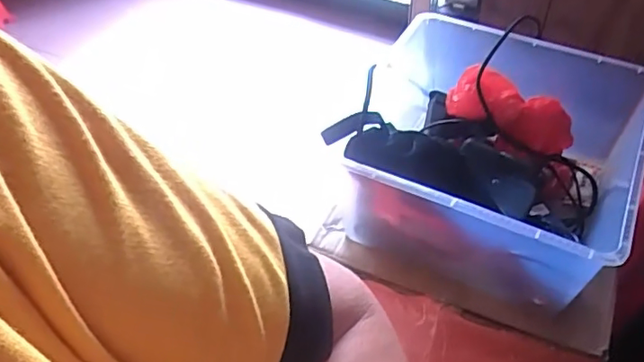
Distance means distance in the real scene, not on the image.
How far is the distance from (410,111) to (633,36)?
0.864m

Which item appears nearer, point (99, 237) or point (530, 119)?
point (99, 237)

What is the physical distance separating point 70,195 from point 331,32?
1.893 meters

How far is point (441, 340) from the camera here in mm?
644

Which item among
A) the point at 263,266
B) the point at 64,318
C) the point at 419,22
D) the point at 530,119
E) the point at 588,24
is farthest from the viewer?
the point at 588,24

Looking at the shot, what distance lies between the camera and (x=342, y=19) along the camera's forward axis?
6.300 feet

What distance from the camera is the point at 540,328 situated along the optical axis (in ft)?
1.873

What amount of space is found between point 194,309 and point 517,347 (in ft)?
1.566

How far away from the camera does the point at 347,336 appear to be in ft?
0.880

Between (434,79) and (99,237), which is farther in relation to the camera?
(434,79)

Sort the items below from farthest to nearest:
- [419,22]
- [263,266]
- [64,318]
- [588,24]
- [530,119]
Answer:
1. [588,24]
2. [419,22]
3. [530,119]
4. [263,266]
5. [64,318]

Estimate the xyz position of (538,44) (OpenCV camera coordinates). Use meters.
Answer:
(0.263, -0.166, 0.677)

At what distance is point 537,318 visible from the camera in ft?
1.889

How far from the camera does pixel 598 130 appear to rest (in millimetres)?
697

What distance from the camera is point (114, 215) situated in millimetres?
186

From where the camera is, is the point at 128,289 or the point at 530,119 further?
the point at 530,119

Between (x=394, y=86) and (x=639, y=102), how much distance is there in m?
0.293

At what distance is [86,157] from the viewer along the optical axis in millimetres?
184

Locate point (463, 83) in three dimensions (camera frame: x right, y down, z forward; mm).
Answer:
(175, -121, 696)

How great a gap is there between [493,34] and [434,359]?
40.1 cm

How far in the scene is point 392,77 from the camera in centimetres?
70.7

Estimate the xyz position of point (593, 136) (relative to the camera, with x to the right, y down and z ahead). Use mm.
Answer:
(345, -56, 704)

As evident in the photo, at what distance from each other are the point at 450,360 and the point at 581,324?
168 mm
